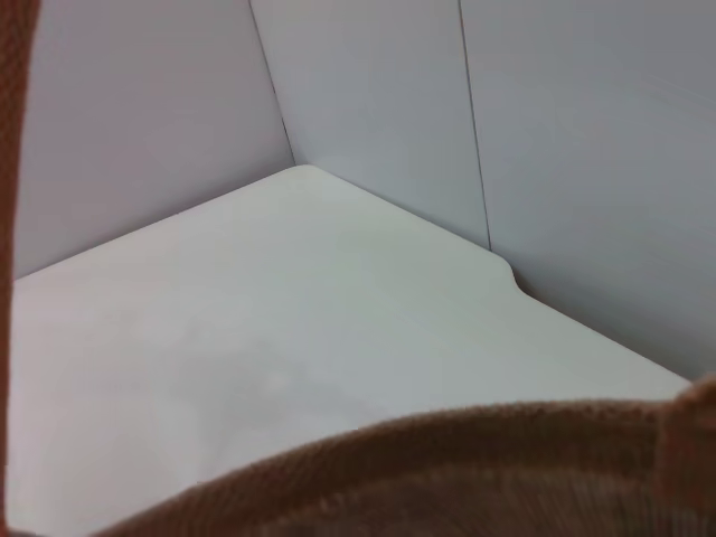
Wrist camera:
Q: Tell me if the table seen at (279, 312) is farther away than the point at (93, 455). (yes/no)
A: Yes
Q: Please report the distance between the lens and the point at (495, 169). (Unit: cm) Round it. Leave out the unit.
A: 54
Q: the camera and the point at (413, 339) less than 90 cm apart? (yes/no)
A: Yes
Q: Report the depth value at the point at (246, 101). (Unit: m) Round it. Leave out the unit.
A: 0.83
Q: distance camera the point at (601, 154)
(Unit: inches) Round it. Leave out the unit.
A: 17
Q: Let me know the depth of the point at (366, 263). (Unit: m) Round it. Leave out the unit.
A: 0.62
